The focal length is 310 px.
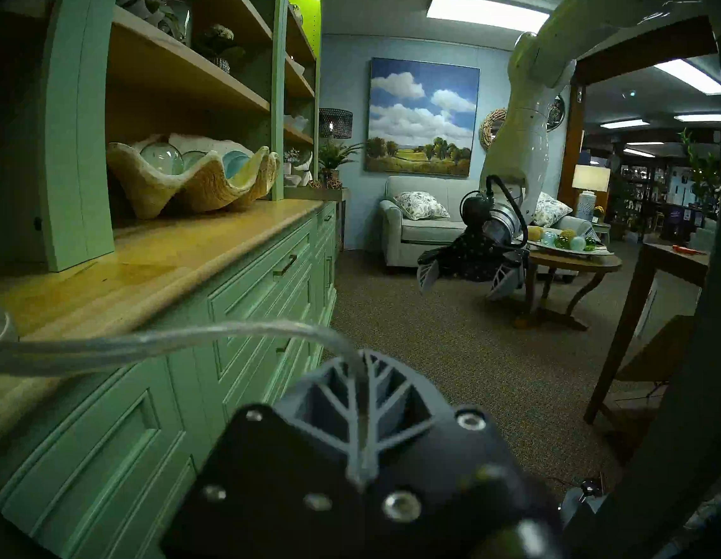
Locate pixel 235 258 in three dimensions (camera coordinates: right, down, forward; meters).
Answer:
(-0.183, -0.030, 0.443)

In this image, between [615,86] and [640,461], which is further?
[615,86]

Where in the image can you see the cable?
(178, 342)

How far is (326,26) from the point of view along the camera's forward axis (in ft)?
8.963

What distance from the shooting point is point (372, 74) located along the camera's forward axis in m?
2.995

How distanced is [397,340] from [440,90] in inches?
109.01

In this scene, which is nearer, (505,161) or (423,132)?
(505,161)

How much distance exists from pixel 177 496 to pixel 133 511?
3.66 inches

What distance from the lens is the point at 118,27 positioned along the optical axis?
1.095 feet

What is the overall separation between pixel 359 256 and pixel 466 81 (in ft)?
7.309

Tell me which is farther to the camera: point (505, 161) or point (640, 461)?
point (505, 161)

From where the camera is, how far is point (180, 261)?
36.2 centimetres

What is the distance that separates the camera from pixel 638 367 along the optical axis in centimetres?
101.3

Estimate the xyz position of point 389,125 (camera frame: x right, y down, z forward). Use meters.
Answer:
(0.308, -1.637, 3.162)

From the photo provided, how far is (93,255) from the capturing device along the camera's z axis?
35.0cm

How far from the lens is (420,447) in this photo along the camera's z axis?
0.066 metres

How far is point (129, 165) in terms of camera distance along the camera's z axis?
508 millimetres

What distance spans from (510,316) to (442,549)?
2322mm
